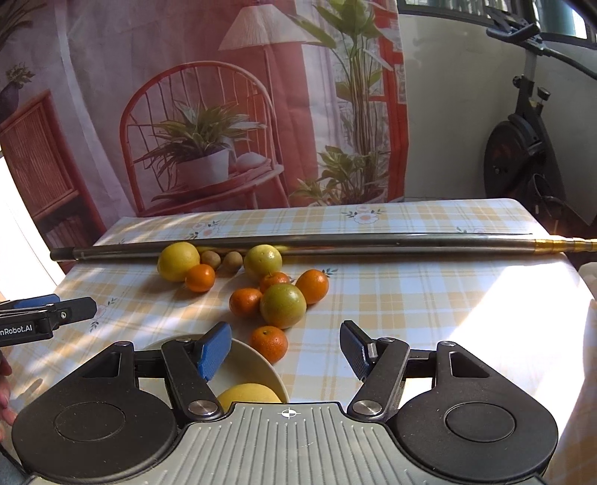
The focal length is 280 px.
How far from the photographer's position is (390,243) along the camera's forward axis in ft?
1.090

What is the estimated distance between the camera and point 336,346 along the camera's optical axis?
26.1 centimetres

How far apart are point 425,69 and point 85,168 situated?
4.472ft

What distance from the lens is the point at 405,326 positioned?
262 mm

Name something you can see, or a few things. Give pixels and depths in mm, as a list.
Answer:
- long pole [306, 243]: 359 mm
- table [429, 299]: 280 mm
- loose fruits [278, 291]: 274 mm
- plate [258, 364]: 234 mm

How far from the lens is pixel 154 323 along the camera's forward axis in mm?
322

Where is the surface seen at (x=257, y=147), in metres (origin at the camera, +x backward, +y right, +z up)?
(-0.708, -0.078, 0.306)

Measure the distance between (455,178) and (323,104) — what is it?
0.910 m

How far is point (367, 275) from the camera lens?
0.328 metres

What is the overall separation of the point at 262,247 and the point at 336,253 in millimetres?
94

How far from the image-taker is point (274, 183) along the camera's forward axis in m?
0.788

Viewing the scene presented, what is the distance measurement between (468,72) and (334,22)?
80.7 centimetres

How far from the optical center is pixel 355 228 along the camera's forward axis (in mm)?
412

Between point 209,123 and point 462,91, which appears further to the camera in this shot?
point 462,91

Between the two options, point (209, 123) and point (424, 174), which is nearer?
point (209, 123)

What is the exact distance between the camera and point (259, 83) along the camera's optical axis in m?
0.606

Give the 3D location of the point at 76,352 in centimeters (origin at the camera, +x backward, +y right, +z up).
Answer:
(-29.4, -29.4, -12.8)

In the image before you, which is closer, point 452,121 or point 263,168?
point 263,168
